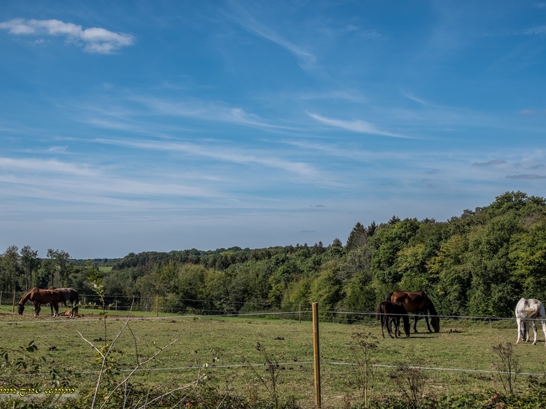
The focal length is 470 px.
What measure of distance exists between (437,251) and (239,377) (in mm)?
29873

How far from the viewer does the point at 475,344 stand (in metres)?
13.4

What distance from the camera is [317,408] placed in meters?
5.42

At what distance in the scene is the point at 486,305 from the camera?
86.0ft

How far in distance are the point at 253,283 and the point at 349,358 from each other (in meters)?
39.3

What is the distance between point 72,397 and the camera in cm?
493

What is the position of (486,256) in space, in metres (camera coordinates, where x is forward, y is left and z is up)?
(27.55, -12.36, -3.02)

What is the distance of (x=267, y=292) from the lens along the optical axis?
48683 millimetres

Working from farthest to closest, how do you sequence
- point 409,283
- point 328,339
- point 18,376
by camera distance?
point 409,283 > point 328,339 > point 18,376

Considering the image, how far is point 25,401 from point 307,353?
22.8 ft

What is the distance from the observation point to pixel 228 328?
17296mm

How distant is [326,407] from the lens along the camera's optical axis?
220 inches

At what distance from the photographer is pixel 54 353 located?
9.57 m

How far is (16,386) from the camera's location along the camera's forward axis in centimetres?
469

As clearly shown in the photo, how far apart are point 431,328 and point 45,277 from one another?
140ft

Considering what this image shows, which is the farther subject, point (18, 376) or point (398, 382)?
point (18, 376)

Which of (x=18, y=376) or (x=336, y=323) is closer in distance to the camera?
(x=18, y=376)

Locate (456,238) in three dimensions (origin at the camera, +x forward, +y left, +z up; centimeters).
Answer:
(3348, -1287, -243)

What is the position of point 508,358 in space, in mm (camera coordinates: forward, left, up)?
(5598, -2768, -1808)

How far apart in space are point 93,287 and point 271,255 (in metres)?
66.1

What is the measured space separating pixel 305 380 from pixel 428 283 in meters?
27.8

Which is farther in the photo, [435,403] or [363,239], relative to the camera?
[363,239]

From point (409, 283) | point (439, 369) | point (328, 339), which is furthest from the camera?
point (409, 283)
